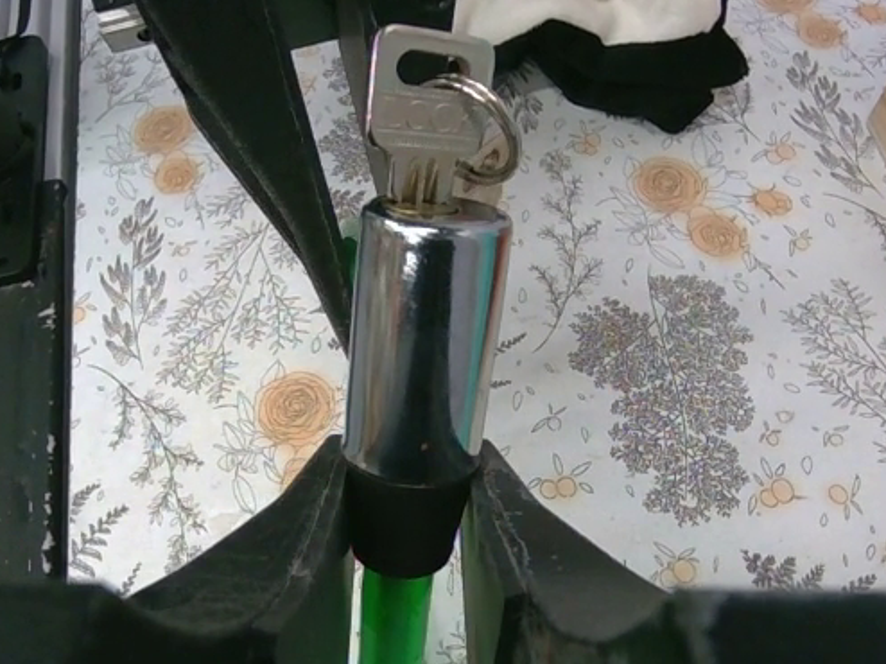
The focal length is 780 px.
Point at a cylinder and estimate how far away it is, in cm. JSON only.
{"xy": [431, 275], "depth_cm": 10.2}
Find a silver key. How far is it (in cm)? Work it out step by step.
Position in the image: (420, 122)
Edge pixels: (411, 202), (437, 30)
Apparent size = √((437 − 411)² + (202 − 30)²) = 174 px
True size ≈ 2.2 cm
Depth = focal length × true size / apparent size = 780 × 2.2 / 174 = 9.9 cm
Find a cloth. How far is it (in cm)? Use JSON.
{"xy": [822, 460], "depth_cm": 35.0}
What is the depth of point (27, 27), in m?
0.53
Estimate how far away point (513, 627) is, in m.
0.08
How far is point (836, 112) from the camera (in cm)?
44.6
